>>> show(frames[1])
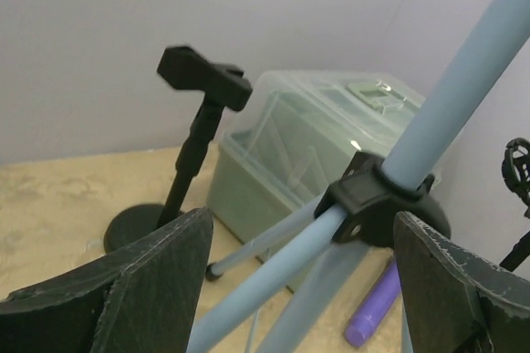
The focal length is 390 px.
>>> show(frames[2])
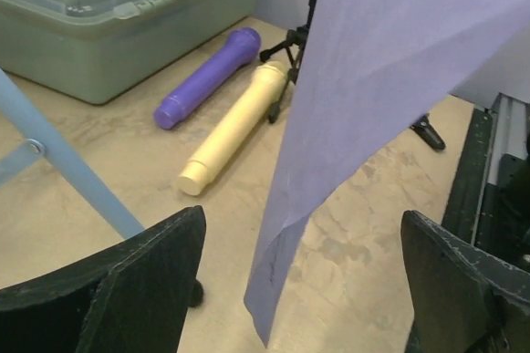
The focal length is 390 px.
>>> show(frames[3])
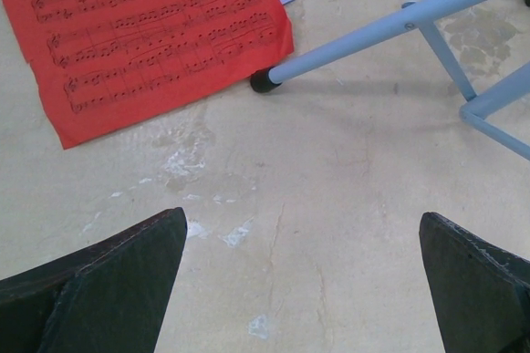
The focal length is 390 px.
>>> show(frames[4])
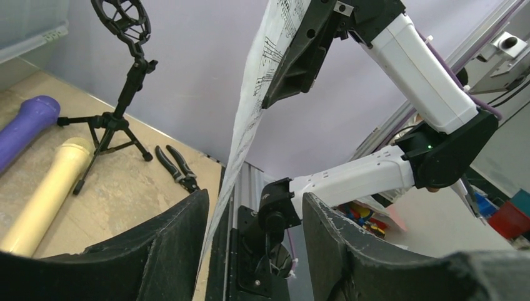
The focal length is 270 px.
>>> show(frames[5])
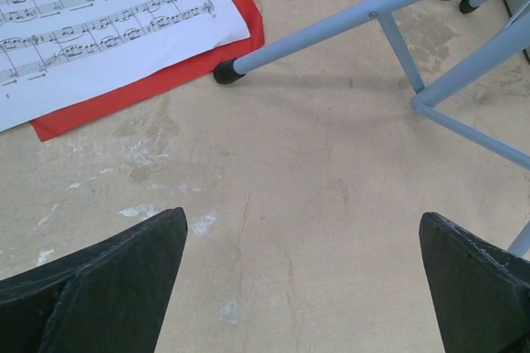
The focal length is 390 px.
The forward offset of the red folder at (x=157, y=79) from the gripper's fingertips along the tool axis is 18.2 cm.
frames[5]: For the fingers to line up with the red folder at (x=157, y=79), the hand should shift 12.8 cm left.
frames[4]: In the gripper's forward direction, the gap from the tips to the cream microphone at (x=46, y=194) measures 10.5 cm.
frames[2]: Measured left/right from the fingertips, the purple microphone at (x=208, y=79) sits 13.4 cm left.
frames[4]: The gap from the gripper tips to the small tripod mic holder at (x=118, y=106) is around 37.2 cm.
